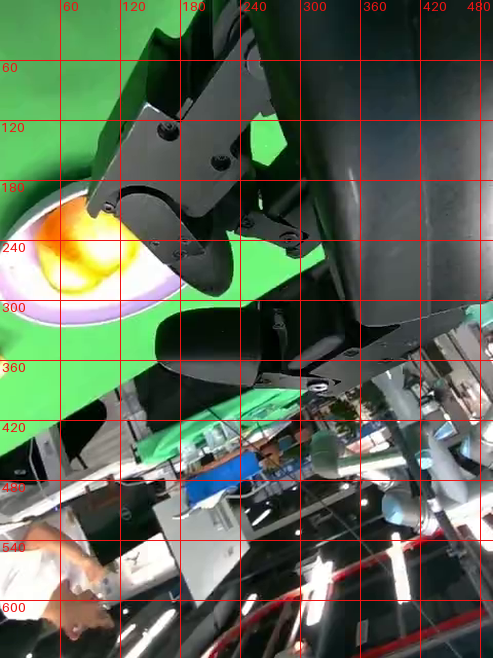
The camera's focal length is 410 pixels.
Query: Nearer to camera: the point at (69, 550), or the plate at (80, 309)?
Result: The plate at (80, 309)
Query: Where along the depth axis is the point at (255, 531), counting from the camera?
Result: 16.8ft
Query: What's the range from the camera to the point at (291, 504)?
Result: 16.7ft
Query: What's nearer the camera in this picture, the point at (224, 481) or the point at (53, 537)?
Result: The point at (224, 481)
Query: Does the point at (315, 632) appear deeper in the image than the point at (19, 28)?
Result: Yes
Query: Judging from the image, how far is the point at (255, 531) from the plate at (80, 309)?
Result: 17.5ft
